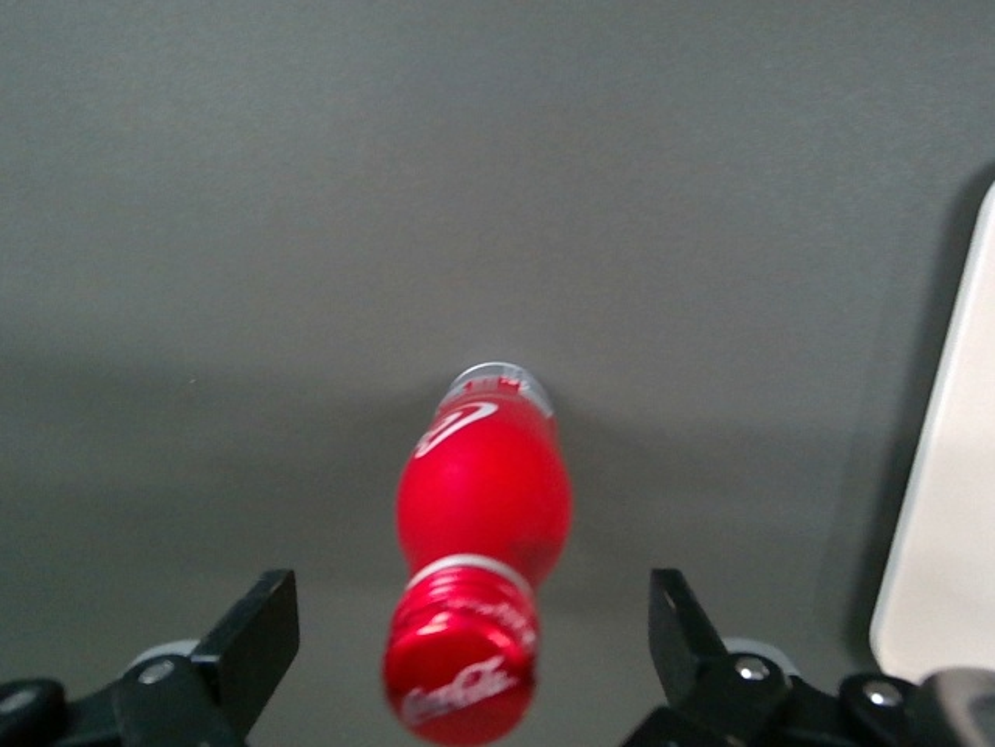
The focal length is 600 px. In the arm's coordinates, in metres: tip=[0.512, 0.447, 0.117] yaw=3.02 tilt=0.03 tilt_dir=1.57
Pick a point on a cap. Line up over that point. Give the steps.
Cap: pixel (460, 669)
Going straight down, the gripper lands at: (467, 580)
Offset right in the image ≈ 0.002 m
Offset up in the image ≈ 0.004 m
Image right, in the arm's axes = (cos(yaw), sin(yaw)) = (cos(3.02), sin(3.02)) = (-0.993, 0.121)
Image up, in the arm's axes = (-sin(yaw), cos(yaw)) = (-0.121, -0.993)
Move = offset right × image right + offset up × image up = 0.002 × (-0.993, 0.121) + 0.004 × (-0.121, -0.993) = (-0.002, -0.004) m
Target = tip + move = (0.512, 0.447) + (-0.002, -0.004) = (0.510, 0.443) m
Distance to move = √((-0.002)² + (-0.004)²) = 0.004 m
Already lined up (within 0.02 m)? 0.004 < 0.02, so yes
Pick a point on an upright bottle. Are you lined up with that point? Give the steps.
Upright bottle: pixel (482, 497)
Going straight down, the gripper lands at: (467, 580)
Offset right in the image ≈ 0.004 m
Offset up in the image ≈ 0.022 m
Image right, in the arm's axes = (cos(yaw), sin(yaw)) = (cos(3.02), sin(3.02)) = (-0.993, 0.121)
Image up, in the arm's axes = (-sin(yaw), cos(yaw)) = (-0.121, -0.993)
Move = offset right × image right + offset up × image up = 0.004 × (-0.993, 0.121) + 0.022 × (-0.121, -0.993) = (-0.007, -0.021) m
Target = tip + move = (0.512, 0.447) + (-0.007, -0.021) = (0.505, 0.426) m
Distance to move = √((-0.007)² + (-0.021)²) = 0.022 m
Lined up (within 0.02 m)? 0.022 ≥ 0.02, so no
